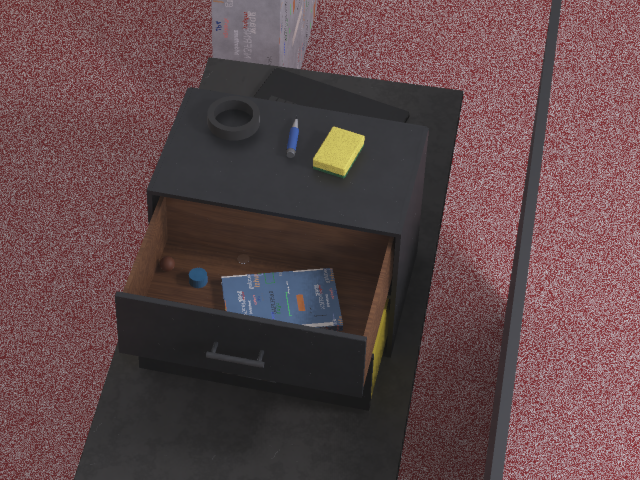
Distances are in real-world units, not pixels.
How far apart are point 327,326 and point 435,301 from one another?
1312 millimetres

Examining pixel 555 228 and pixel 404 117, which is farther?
pixel 555 228

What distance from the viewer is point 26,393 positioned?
4514 mm

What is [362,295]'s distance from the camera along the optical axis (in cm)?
354.9

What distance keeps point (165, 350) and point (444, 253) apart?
159.5 cm

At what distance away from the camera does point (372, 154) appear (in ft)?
11.73

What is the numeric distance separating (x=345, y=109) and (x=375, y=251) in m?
0.70

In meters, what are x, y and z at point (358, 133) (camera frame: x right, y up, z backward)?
(0.074, 0.205, -3.615)

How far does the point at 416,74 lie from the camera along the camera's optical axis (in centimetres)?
535.3

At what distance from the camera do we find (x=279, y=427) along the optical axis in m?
3.56

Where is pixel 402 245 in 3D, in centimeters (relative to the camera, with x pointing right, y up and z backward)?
(15.3, -1.0, -350.1)

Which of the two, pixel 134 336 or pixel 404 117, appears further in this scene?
pixel 404 117

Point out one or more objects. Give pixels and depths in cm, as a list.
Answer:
- sponge [338,152]: 353.9 cm
- cap [198,278]: 354.0 cm

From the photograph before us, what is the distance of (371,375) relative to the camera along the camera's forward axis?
3499 millimetres

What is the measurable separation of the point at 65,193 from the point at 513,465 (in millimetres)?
1425

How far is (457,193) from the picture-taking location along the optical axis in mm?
5026

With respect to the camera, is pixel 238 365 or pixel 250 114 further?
pixel 250 114

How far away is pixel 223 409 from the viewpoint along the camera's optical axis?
11.752 ft
